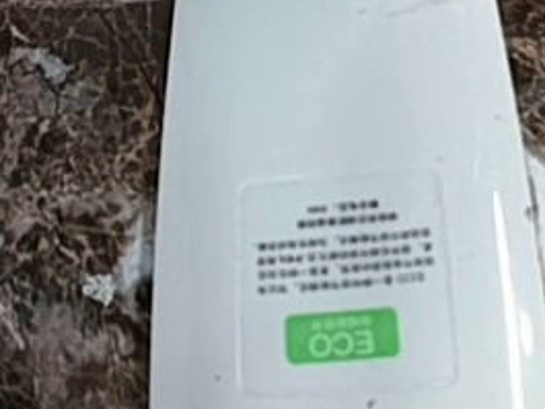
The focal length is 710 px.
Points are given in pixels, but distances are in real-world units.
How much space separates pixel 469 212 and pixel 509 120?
0.016 metres

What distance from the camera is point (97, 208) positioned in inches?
4.90

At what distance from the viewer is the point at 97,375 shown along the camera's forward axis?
0.377 feet

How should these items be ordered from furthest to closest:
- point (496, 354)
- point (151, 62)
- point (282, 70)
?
point (151, 62)
point (282, 70)
point (496, 354)

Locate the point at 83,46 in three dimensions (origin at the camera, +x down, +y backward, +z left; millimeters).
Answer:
(-31, -136, 38)

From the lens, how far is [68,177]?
12.7 centimetres

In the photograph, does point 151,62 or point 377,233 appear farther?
point 151,62

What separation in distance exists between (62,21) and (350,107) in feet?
0.230

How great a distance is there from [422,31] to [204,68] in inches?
1.37

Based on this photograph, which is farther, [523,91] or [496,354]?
[523,91]

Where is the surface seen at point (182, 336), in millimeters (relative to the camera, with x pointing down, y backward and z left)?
(18, -96, 13)

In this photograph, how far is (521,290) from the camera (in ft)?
0.295

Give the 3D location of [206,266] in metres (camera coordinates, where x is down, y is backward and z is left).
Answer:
(0.009, -0.099, 0.009)

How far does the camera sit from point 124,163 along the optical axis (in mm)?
126

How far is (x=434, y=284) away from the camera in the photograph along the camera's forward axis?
92mm

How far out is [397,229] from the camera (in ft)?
0.313

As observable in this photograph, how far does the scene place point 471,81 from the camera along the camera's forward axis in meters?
0.101

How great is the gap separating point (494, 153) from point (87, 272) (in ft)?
0.233

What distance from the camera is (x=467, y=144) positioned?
0.098 metres

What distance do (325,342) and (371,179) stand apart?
0.078ft

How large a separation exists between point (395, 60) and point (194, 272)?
0.044 m

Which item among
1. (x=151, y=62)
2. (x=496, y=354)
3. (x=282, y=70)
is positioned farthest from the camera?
(x=151, y=62)

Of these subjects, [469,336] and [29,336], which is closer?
[469,336]
